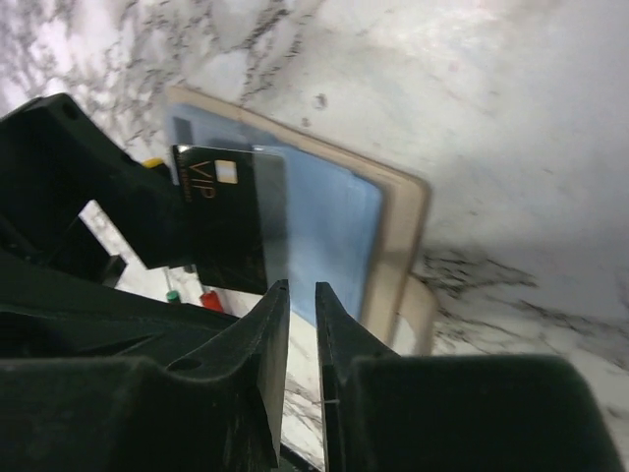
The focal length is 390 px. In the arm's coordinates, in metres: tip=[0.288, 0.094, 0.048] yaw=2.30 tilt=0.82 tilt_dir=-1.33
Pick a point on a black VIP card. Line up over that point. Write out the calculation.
Black VIP card: pixel (217, 177)
Where the gripper would land: (353, 257)
Offset right in the image ≈ -0.063 m
Offset up in the image ≈ 0.028 m
Image right, in the arm's axes = (cos(yaw), sin(yaw)) = (cos(2.30), sin(2.30)) = (-0.666, 0.746)
Image up, in the arm's axes = (-sin(yaw), cos(yaw)) = (-0.746, -0.666)
Move = offset right · image right + offset up · image up = -0.063 · (-0.666, 0.746) + 0.028 · (-0.746, -0.666) = (0.021, -0.066) m
New position = tip + move = (0.288, 0.094) + (0.021, -0.066) = (0.309, 0.028) m
Distance to move = √(0.021² + (-0.066)²) = 0.069 m
Lined up to begin with (within 0.02 m)? 0.069 ≥ 0.02, so no
